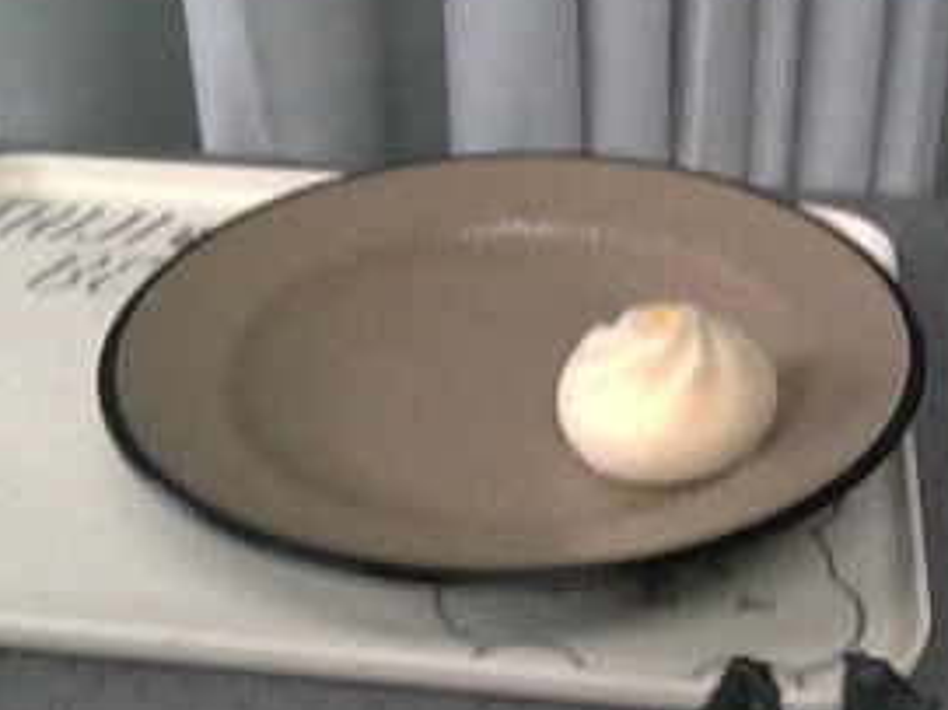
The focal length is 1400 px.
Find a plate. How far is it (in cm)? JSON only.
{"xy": [334, 375], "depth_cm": 41.5}
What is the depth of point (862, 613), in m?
0.365
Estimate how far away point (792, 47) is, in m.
0.571
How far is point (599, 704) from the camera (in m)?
0.336
